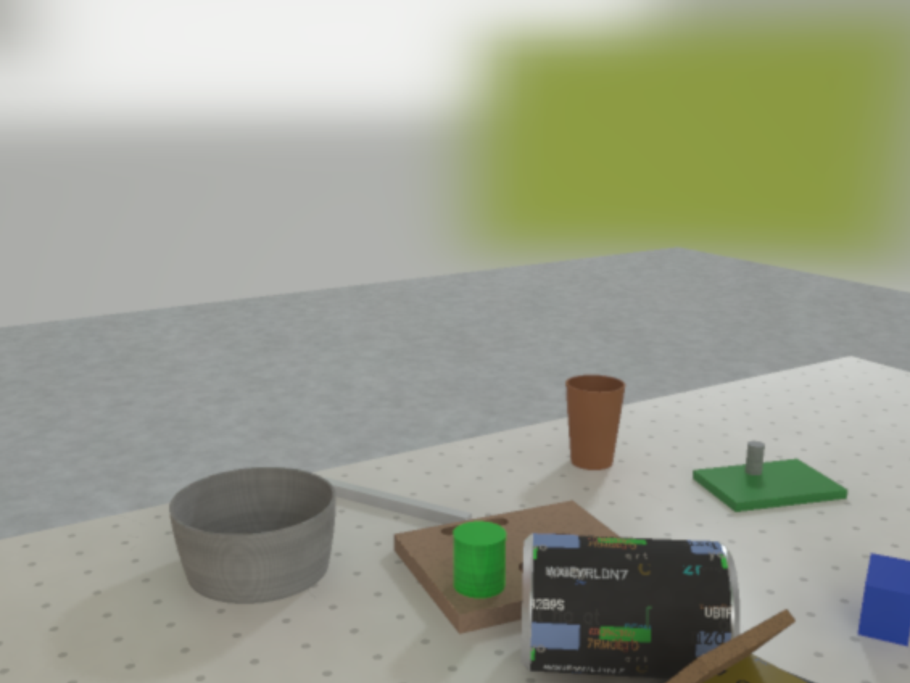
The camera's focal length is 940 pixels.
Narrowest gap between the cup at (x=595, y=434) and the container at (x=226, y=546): 9.2 inches
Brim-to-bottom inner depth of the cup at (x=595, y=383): 2.6 inches
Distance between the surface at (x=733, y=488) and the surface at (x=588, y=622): 11.7 inches
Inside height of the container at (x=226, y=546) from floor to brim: 1.8 inches
